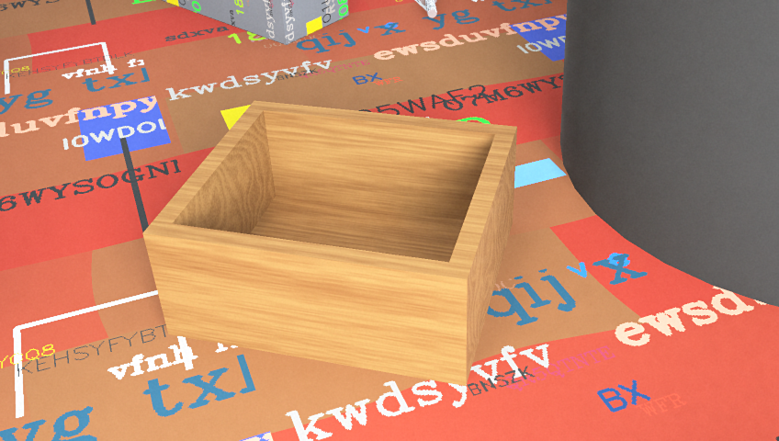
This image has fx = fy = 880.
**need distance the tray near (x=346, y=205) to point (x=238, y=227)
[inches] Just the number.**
1.7

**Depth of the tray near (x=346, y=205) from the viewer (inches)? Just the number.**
12.5

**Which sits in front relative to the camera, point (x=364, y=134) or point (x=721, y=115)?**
point (x=721, y=115)

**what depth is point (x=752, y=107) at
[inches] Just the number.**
9.4

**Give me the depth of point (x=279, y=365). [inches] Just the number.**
10.1

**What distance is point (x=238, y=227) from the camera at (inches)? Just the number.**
11.7

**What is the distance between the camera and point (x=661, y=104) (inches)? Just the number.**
10.3

